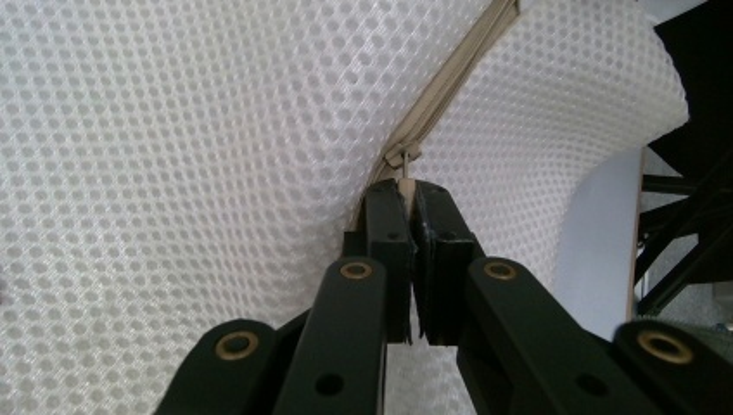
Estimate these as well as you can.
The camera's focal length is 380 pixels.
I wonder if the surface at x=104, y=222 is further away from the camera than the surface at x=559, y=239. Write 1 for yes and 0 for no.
0
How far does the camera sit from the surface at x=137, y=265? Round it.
11 centimetres
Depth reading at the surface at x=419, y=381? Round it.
11 centimetres
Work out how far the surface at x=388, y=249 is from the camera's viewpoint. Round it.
8 centimetres
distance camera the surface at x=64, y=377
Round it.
9 centimetres
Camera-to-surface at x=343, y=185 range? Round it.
10 centimetres
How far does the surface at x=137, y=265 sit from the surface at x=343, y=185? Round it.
6 centimetres
